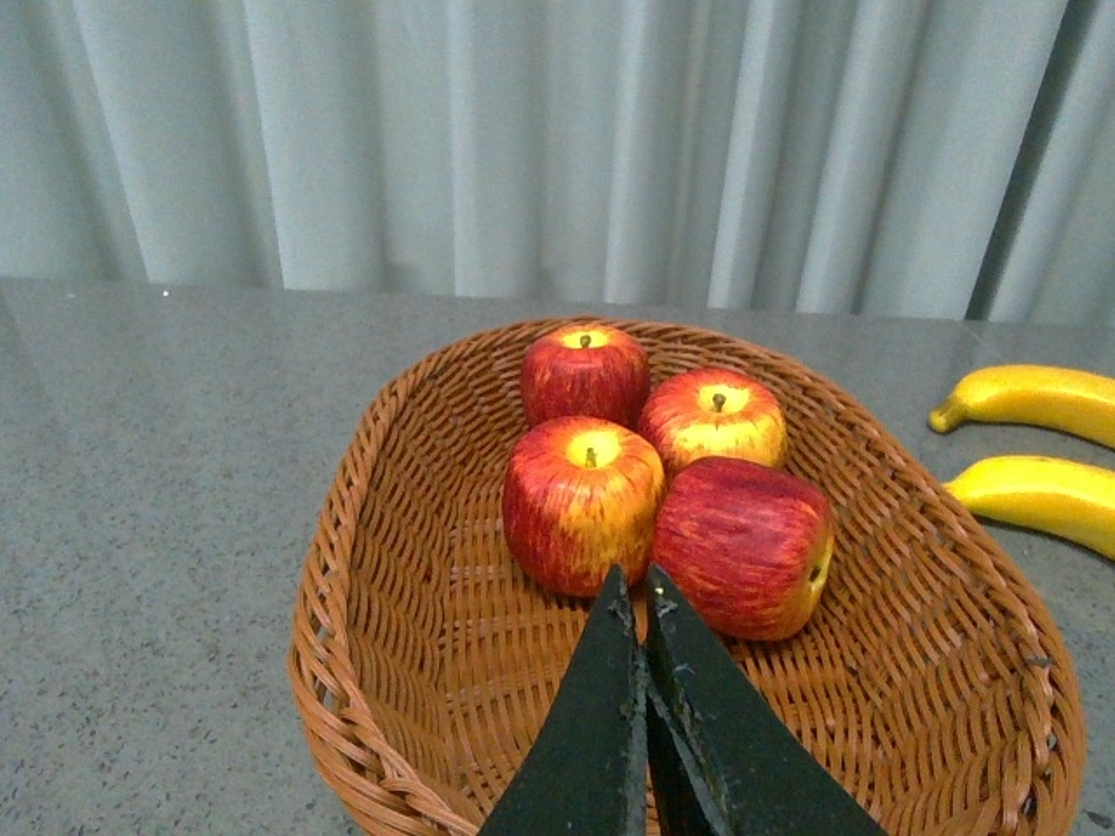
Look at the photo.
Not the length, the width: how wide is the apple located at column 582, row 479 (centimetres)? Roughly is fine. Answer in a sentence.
To fit around the apple located at column 582, row 479, the fingers should spread 6 cm.

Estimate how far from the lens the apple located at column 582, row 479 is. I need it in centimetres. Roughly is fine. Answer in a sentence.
The distance between the lens and the apple located at column 582, row 479 is 26 cm.

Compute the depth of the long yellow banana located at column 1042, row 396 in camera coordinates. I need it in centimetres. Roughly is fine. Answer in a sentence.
The distance between the camera and the long yellow banana located at column 1042, row 396 comes out to 45 cm.

